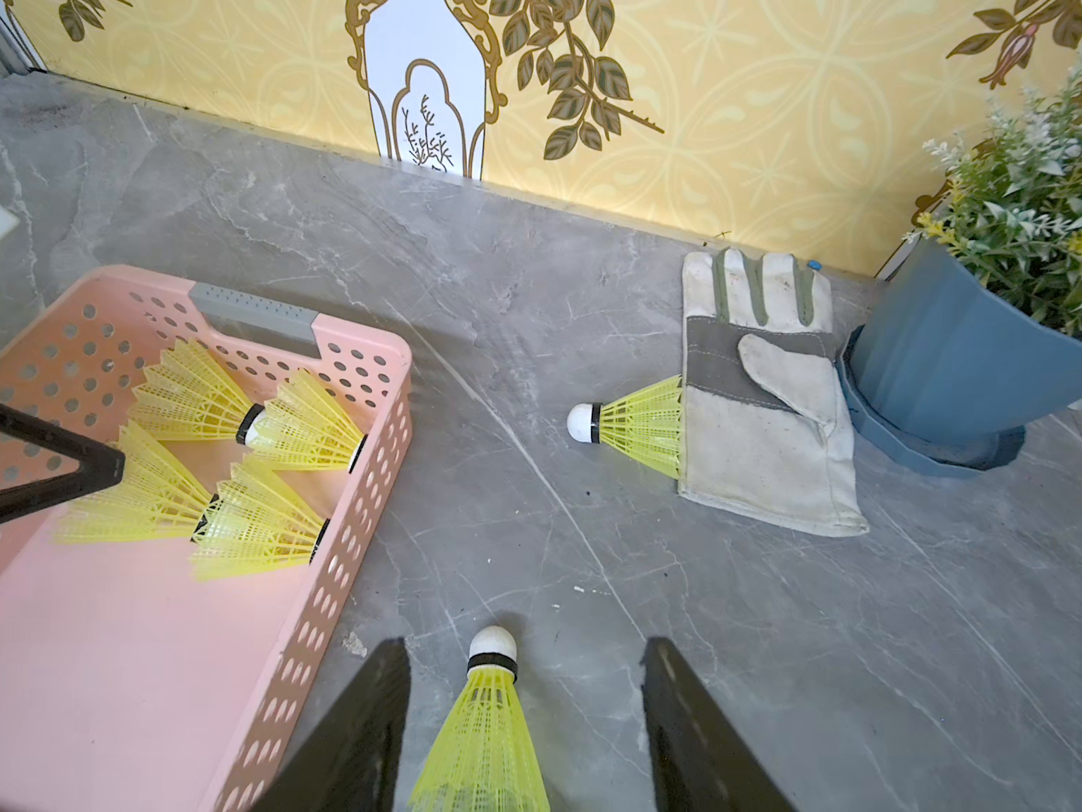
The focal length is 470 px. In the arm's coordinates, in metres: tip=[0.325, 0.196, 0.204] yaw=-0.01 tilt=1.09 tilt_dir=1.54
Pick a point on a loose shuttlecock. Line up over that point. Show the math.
Loose shuttlecock: at (485, 721)
Going straight down, the gripper lands at: (498, 722)
Gap right in the picture ~ -0.006 m
Gap up in the picture ~ 0.001 m
Picture right, in the arm's axes = (cos(yaw), sin(yaw)) = (cos(-0.01), sin(-0.01)) = (1.000, -0.010)
Picture up, in the arm's axes = (-sin(yaw), cos(yaw)) = (0.010, 1.000)
Move = gap right * picture right + gap up * picture up = -0.006 * (1.000, -0.010) + 0.001 * (0.010, 1.000) = (-0.006, 0.001) m
Target = tip + move = (0.325, 0.196) + (-0.006, 0.001) = (0.319, 0.197) m
Length of the move = sqrt((-0.006)**2 + 0.001**2) = 0.006 m
Lined up already (within 0.02 m)? 0.006 < 0.02, so yes
